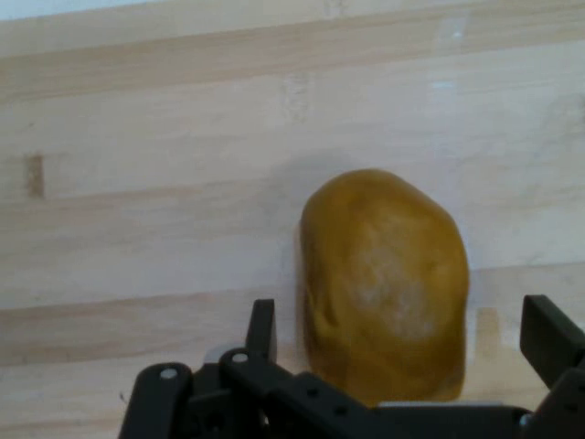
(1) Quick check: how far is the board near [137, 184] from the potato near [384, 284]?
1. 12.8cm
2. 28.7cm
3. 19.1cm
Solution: 1
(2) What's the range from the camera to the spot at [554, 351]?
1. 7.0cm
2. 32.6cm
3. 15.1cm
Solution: 3
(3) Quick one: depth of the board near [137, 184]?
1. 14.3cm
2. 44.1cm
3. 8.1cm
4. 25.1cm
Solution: 4
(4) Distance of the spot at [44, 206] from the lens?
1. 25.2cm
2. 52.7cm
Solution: 1
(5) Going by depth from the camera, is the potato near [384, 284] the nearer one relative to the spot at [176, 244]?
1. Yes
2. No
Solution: 1
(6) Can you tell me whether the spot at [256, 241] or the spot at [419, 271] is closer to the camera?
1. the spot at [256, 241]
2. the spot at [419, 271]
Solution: 2
